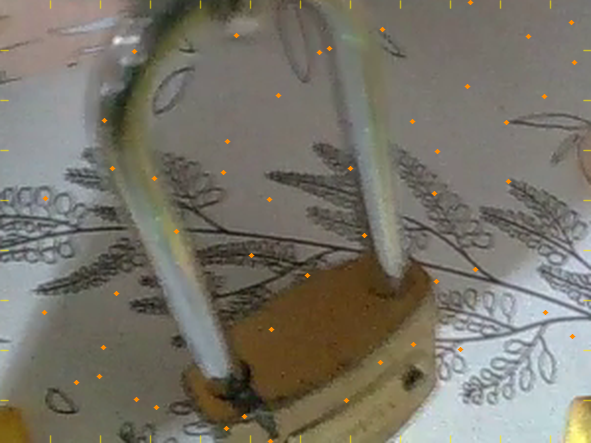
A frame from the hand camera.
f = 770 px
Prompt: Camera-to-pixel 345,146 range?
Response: around 4.4 inches

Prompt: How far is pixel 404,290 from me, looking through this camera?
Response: around 4.2 inches

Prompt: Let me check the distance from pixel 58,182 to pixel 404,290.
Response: around 1.9 inches

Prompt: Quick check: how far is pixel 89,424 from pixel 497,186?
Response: around 2.7 inches

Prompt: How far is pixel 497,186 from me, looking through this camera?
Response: around 4.7 inches

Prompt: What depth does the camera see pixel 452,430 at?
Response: around 4.6 inches

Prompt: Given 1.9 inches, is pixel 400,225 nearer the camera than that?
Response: no

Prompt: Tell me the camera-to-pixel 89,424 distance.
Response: around 4.0 inches

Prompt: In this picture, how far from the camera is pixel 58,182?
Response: around 3.9 inches

